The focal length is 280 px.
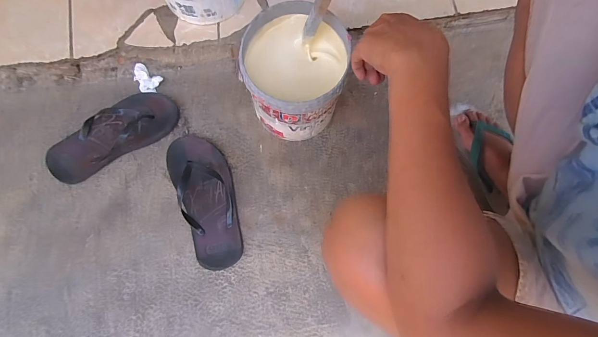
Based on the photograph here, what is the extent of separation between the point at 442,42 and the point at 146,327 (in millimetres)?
634

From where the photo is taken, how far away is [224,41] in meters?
0.579

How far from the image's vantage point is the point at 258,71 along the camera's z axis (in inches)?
19.28

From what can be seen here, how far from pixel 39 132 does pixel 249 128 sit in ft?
1.431

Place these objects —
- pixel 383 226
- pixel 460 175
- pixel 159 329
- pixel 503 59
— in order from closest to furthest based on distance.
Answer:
pixel 460 175, pixel 383 226, pixel 159 329, pixel 503 59

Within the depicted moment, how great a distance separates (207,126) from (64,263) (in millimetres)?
376

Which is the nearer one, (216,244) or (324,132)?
(216,244)

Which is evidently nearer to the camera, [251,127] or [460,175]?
[460,175]

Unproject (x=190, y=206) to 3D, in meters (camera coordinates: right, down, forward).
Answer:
(-0.212, 0.073, 0.552)

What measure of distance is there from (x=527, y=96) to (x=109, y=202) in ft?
2.329

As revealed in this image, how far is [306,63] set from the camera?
50.2cm

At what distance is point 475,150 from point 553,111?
0.247 m

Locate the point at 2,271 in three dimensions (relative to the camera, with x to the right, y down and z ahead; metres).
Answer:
(-0.562, 0.196, 0.539)

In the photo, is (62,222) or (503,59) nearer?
(62,222)

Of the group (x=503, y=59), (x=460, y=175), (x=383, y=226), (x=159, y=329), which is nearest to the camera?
(x=460, y=175)

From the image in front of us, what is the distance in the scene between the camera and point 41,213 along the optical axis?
561 millimetres

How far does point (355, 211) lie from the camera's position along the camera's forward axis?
0.263 metres

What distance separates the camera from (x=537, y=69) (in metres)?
0.322

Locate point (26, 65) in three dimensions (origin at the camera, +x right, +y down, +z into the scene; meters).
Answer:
(-0.548, -0.207, 0.570)

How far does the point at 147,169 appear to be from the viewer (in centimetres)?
58.3

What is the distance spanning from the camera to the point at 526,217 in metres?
0.374

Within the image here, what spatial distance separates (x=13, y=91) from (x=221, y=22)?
464 mm

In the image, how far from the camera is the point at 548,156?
0.358 m
